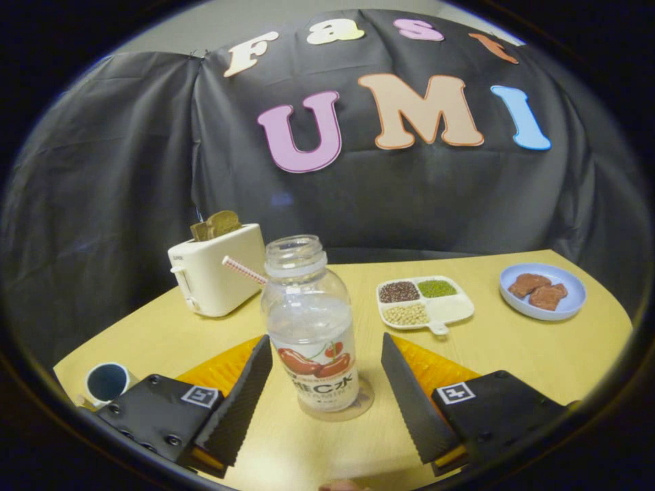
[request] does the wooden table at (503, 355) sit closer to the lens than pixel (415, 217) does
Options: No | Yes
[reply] Yes
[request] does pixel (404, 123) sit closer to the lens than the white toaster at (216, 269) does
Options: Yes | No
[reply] No
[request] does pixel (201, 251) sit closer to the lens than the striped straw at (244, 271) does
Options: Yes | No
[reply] No
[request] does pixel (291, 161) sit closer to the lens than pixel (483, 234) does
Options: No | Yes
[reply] No
